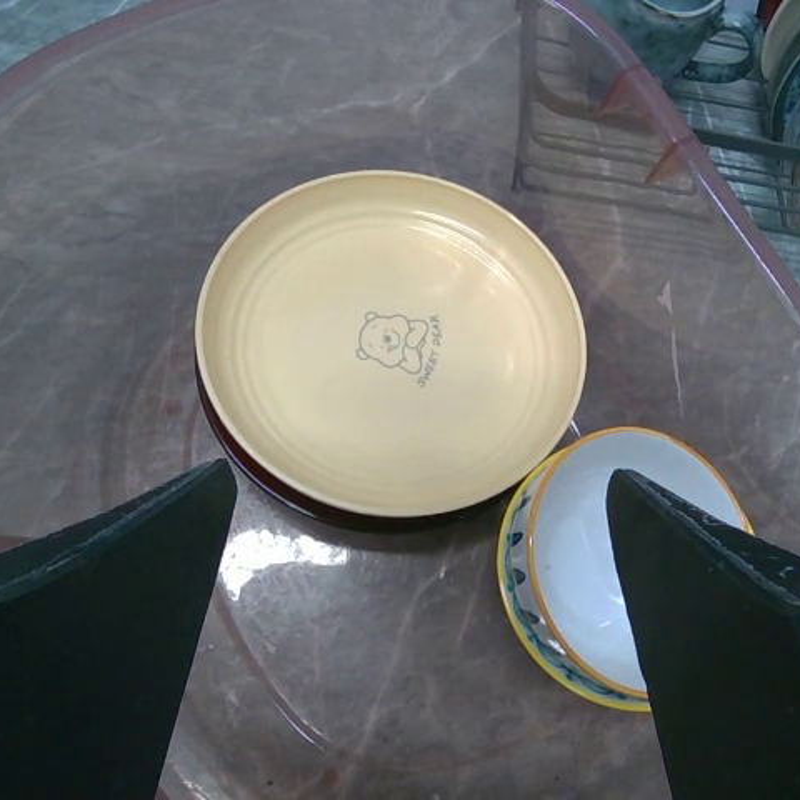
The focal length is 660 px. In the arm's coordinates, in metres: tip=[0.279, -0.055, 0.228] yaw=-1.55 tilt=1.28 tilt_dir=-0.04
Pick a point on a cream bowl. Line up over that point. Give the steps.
Cream bowl: at (577, 550)
Where the gripper would land: (358, 590)
Gap right in the image ≈ 0.088 m
Gap up in the image ≈ 0.009 m
Image right, in the arm's axes = (cos(yaw), sin(yaw)) = (cos(-1.55), sin(-1.55)) = (0.021, -1.000)
Image up, in the arm's axes = (-sin(yaw), cos(yaw)) = (1.000, 0.021)
Move = gap right * image right + gap up * image up = 0.088 * (0.021, -1.000) + 0.009 * (1.000, 0.021) = (0.011, -0.088) m
Goal = tip + move = (0.279, -0.055) + (0.011, -0.088) = (0.290, -0.143) m
Length of the move = sqrt(0.011^2 + (-0.088)^2) = 0.089 m
Lined up already (within 0.02 m)? 0.089 >= 0.02, so no
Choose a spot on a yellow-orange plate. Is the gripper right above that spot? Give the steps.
Yellow-orange plate: at (389, 334)
Where the gripper would land: (358, 590)
Gap right in the image ≈ 0.006 m
Gap up in the image ≈ 0.131 m
Image right, in the arm's axes = (cos(yaw), sin(yaw)) = (cos(-1.55), sin(-1.55)) = (0.021, -1.000)
Image up, in the arm's axes = (-sin(yaw), cos(yaw)) = (1.000, 0.021)
Move = gap right * image right + gap up * image up = 0.006 * (0.021, -1.000) + 0.131 * (1.000, 0.021) = (0.131, -0.003) m
Goal = tip + move = (0.279, -0.055) + (0.131, -0.003) = (0.410, -0.058) m
Length of the move = sqrt(0.131^2 + (-0.003)^2) = 0.131 m
Lined up (within 0.02 m)? 0.131 >= 0.02, so no
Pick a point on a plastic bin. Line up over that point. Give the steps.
Plastic bin: at (47, 384)
Where the gripper would land: (358, 590)
Gap right in the image ≈ -0.177 m
Gap up in the image ≈ 0.103 m
Image right, in the arm's axes = (cos(yaw), sin(yaw)) = (cos(-1.55), sin(-1.55)) = (0.021, -1.000)
Image up, in the arm's axes = (-sin(yaw), cos(yaw)) = (1.000, 0.021)
Move = gap right * image right + gap up * image up = -0.177 * (0.021, -1.000) + 0.103 * (1.000, 0.021) = (0.099, 0.179) m
Goal = tip + move = (0.279, -0.055) + (0.099, 0.179) = (0.378, 0.124) m
Length of the move = sqrt(0.099^2 + 0.179^2) = 0.205 m
Lined up already (within 0.02 m)? 0.205 >= 0.02, so no
